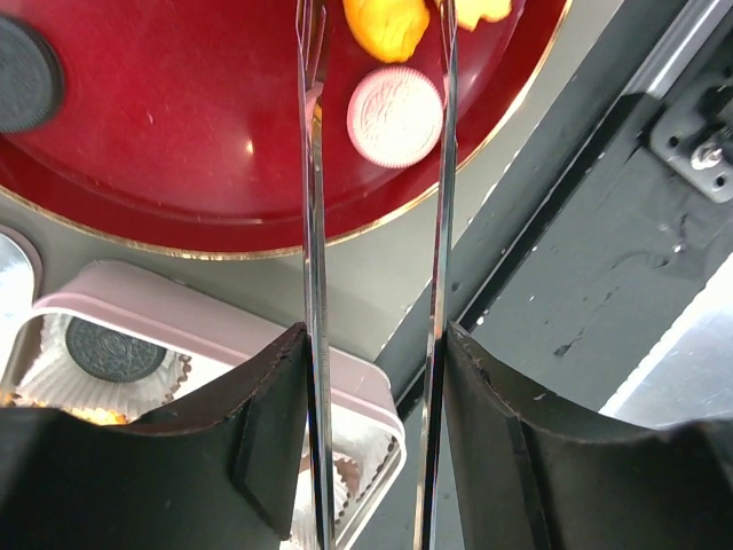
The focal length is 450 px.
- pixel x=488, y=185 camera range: 23.8 centimetres
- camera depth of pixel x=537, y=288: 26.3 centimetres
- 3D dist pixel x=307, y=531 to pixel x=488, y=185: 22.8 centimetres
